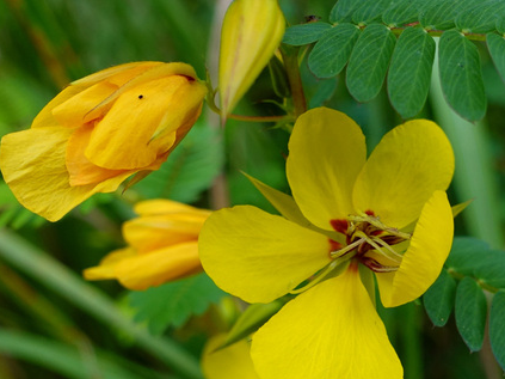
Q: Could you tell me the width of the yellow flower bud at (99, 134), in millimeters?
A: ~11 mm
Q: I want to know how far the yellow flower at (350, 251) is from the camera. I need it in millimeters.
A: ~121 mm
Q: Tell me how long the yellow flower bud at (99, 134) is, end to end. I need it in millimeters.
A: ~23 mm
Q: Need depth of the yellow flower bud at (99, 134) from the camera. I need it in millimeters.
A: ~108 mm
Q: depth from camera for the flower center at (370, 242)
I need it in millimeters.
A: ~117 mm
